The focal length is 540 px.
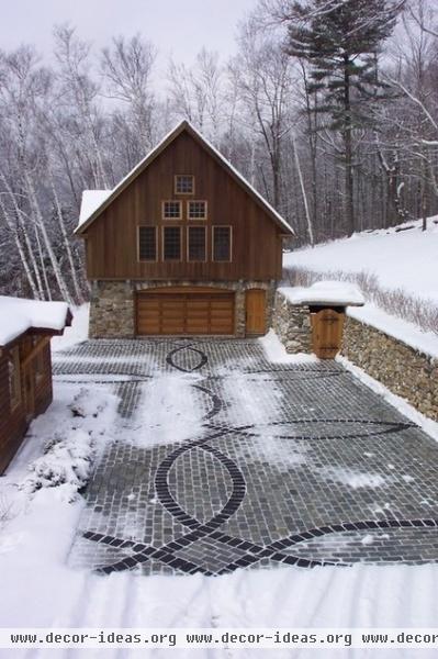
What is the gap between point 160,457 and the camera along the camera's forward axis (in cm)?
1099

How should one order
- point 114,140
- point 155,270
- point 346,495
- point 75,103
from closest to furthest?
1. point 346,495
2. point 155,270
3. point 75,103
4. point 114,140

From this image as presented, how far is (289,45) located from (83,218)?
58.5ft

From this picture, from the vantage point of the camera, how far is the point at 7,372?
11023 millimetres

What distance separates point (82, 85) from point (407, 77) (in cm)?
1862

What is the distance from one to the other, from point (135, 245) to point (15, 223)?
13.8m

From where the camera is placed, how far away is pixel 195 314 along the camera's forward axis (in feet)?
80.8

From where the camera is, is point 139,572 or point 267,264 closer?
point 139,572

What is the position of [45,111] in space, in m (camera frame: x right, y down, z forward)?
(-10.45, -13.13, 32.78)

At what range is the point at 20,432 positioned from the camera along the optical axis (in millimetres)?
11672

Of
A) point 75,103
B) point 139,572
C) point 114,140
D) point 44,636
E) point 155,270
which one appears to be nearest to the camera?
point 44,636

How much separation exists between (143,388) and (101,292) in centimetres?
919

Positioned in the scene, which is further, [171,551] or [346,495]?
[346,495]

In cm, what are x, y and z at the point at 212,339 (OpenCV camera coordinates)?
(-29, 46, 2417)

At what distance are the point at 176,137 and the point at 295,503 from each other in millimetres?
17801

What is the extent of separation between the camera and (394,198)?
37031 mm

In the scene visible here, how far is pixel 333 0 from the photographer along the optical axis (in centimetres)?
880

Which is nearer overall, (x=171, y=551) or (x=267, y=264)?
(x=171, y=551)

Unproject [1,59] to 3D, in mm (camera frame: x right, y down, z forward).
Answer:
(-11422, -14162, 28594)

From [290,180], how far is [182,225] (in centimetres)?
3193

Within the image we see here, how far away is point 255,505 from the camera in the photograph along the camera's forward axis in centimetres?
906

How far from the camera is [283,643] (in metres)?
5.96

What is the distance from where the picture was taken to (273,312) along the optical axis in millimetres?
24547
